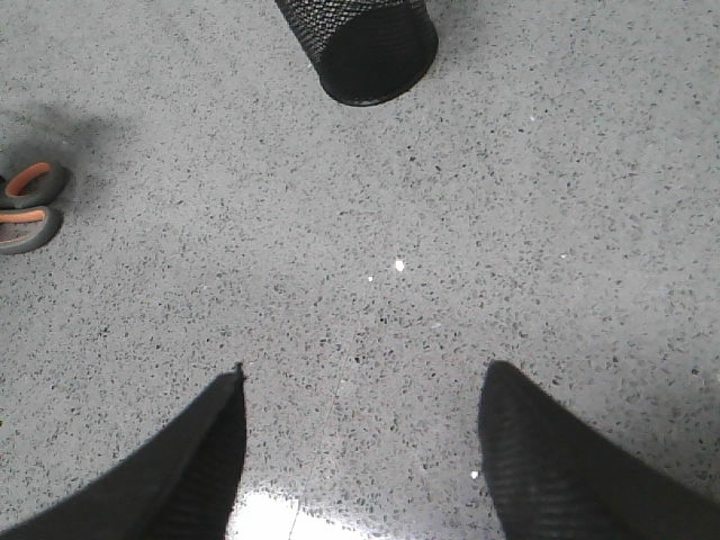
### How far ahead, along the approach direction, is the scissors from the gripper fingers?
~309 mm

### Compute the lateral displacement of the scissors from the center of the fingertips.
253 mm left

